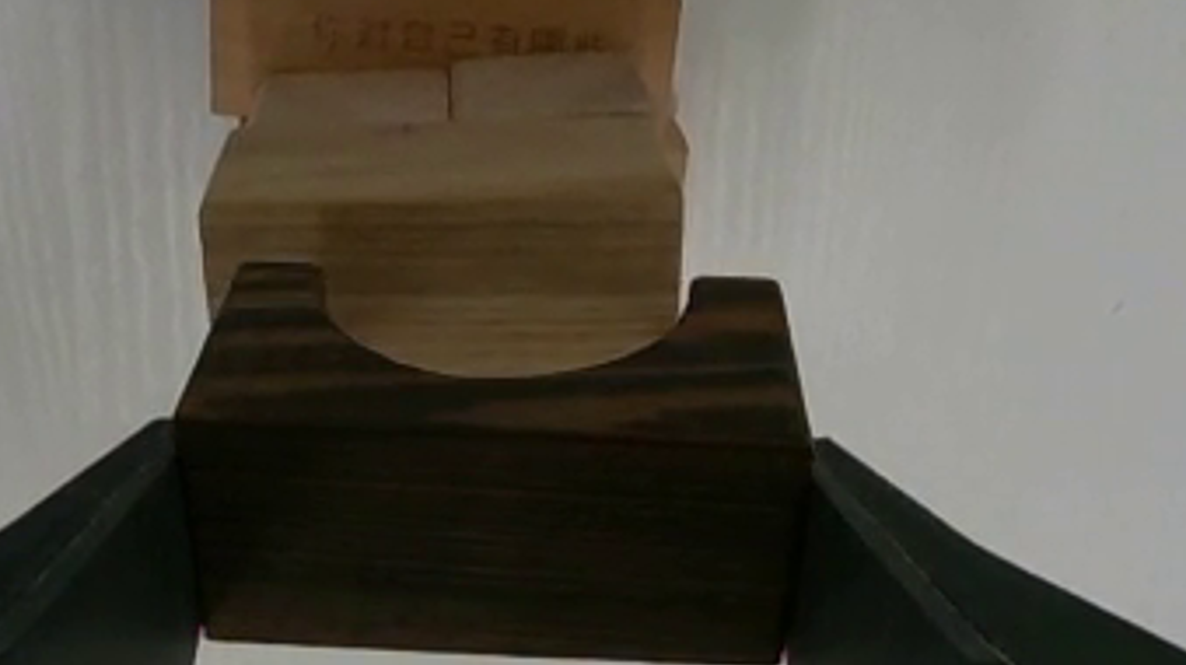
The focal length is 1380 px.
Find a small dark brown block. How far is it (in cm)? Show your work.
Position in the image: (603, 512)
Edge pixels: (178, 455), (804, 474)
Size in the image = √((804 - 178)² + (474 - 455)²) = 626 px
Real size ≈ 5.8 cm
Distance = focal length · real size / size in the image = 1380 · 5.8 / 626 = 12.8 cm
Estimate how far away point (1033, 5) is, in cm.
23.7
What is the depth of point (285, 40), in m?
0.218
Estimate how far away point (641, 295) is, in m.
0.173
